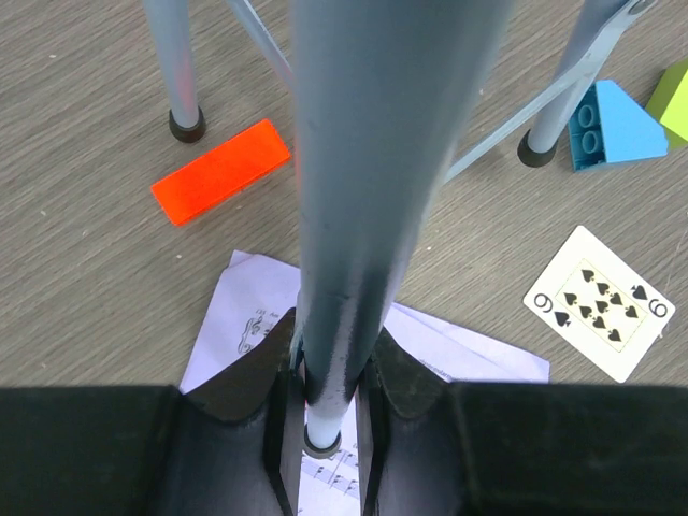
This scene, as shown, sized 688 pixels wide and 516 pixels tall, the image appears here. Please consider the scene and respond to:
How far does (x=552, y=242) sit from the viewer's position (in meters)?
0.30

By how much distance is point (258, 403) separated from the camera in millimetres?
72

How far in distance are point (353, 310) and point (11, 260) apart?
0.26 meters

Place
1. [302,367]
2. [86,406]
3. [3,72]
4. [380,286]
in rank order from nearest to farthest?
[86,406] < [380,286] < [302,367] < [3,72]

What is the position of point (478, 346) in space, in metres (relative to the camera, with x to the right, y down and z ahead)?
(0.083, 0.055, 0.287)

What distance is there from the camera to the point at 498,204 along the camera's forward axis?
0.29 meters

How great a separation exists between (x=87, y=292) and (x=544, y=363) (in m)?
0.28

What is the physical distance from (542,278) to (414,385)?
239 millimetres

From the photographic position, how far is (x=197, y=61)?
0.878 feet

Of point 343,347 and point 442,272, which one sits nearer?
point 343,347

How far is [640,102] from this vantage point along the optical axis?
0.997 feet

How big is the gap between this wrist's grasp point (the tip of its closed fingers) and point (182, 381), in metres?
0.15

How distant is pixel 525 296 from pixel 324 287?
0.26m

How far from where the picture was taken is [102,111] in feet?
0.85

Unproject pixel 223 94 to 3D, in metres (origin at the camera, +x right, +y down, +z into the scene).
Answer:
(-0.071, -0.096, 0.270)

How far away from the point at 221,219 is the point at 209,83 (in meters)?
0.08

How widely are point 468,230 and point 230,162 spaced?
0.15 m

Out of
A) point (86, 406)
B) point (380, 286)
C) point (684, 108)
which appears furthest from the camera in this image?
point (684, 108)

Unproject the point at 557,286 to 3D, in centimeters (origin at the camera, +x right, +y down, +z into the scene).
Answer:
(13.5, 1.8, 29.6)

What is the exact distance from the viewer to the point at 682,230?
30.8cm

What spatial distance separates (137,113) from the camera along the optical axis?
0.863 feet

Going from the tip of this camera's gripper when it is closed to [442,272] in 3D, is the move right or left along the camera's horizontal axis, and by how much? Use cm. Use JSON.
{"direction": "right", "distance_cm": 6.6}

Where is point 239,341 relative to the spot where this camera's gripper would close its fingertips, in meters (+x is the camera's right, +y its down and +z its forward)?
(-0.054, 0.029, 0.117)

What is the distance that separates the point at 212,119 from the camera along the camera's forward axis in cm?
26.9

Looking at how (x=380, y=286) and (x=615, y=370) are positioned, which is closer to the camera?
(x=380, y=286)

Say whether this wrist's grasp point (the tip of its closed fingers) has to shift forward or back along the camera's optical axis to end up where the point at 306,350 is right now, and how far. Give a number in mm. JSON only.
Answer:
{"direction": "back", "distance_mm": 56}

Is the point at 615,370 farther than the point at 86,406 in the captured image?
Yes
